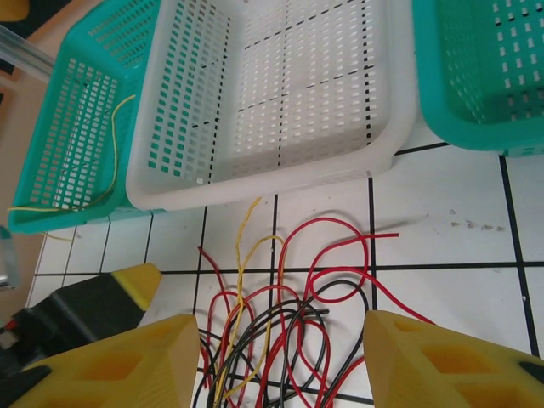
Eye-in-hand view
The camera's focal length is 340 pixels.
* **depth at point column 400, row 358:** 6.7 centimetres.
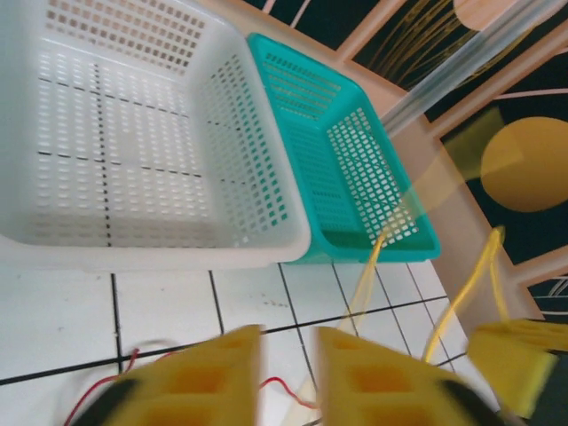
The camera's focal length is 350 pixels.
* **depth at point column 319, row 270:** 48.7 centimetres.
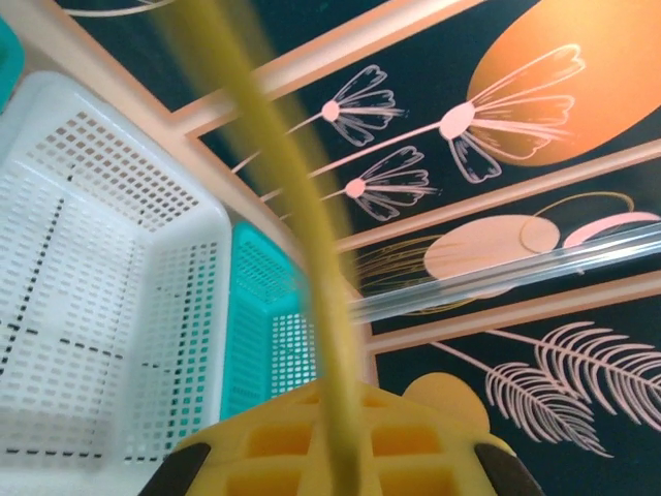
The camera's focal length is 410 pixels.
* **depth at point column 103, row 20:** 38.0 centimetres.
